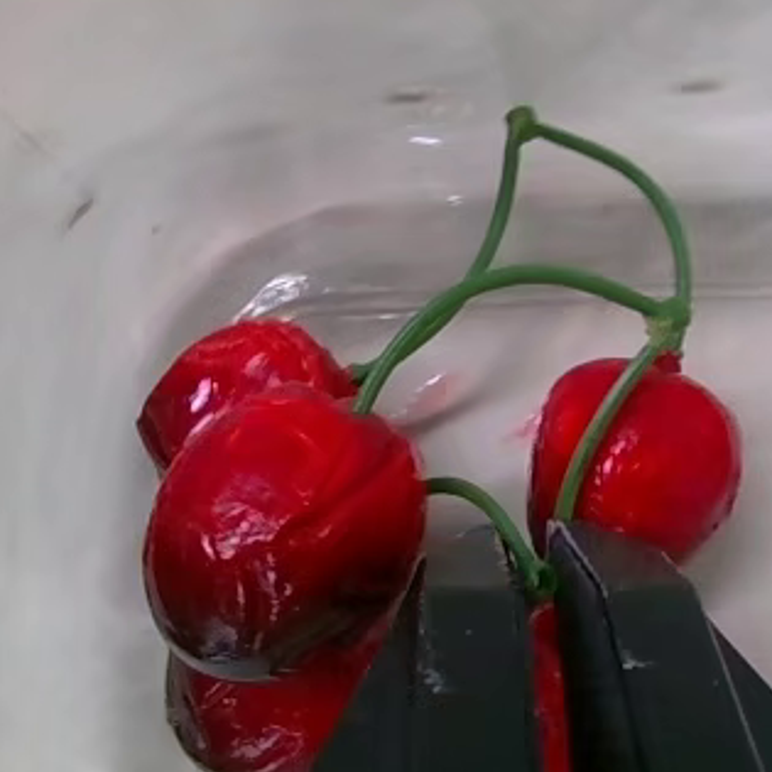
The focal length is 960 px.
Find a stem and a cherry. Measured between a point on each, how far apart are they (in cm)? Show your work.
Stem: at (540, 569), depth ≈ 10.0 cm
Cherry: at (241, 361), depth ≈ 11.9 cm
Offset across the image ≈ 4.3 cm
Depth offset = 11.9 - 10.0 = 1.9 cm
Total distance = √(offset across the image² + depth offset²) = √(4.3² + 1.9²) = 4.7 cm
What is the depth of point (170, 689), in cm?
11.7
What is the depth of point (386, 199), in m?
0.14
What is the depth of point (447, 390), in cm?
13.7
